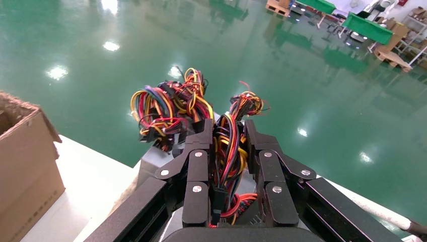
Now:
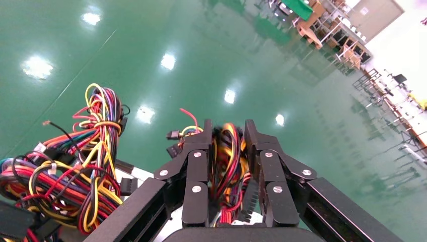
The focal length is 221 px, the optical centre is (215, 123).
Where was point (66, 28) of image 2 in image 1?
[166, 78]
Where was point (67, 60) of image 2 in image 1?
hidden
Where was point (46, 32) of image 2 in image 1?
[153, 82]
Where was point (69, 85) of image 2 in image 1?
hidden
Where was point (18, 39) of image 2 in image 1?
[138, 88]
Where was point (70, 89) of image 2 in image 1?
hidden
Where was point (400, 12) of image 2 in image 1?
out of view
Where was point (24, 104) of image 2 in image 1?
[139, 130]
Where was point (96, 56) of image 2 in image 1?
hidden
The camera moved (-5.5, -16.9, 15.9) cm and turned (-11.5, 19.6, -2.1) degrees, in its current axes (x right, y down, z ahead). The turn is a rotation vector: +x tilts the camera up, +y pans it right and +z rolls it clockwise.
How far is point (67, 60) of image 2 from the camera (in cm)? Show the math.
Same point in image 1: hidden, so can't triangulate
Depth by eye ≈ 135.5 cm
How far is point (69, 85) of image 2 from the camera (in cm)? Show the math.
Same point in image 1: hidden, so can't triangulate
Depth by eye ≈ 127.1 cm
